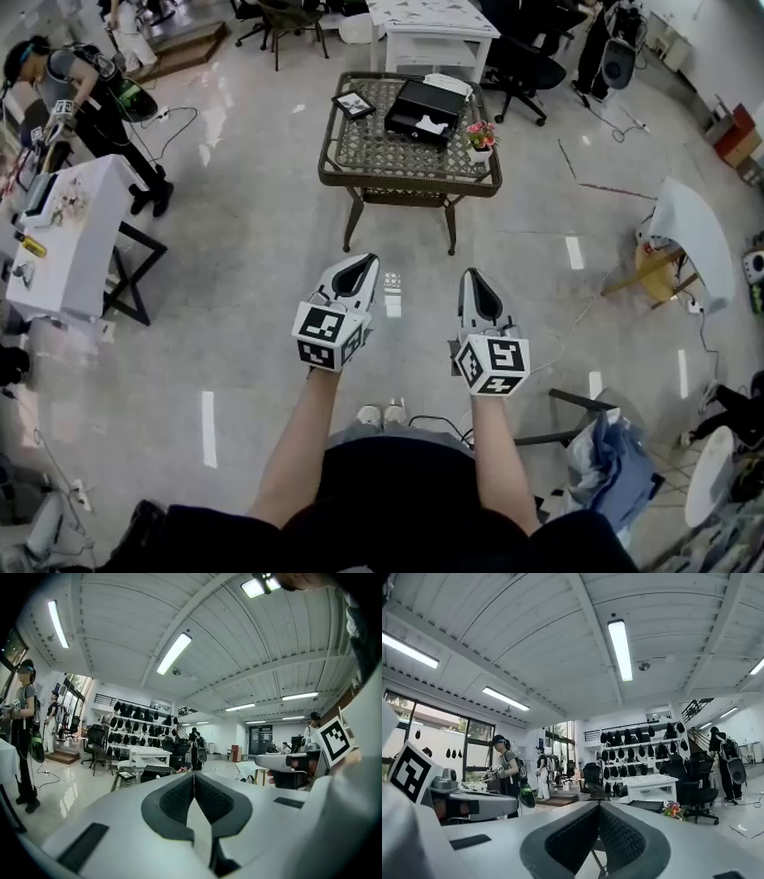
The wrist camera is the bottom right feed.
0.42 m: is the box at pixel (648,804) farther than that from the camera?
yes

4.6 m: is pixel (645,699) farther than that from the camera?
no

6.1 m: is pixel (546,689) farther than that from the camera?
no

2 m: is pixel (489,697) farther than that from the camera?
yes

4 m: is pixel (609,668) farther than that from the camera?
no

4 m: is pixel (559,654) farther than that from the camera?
no

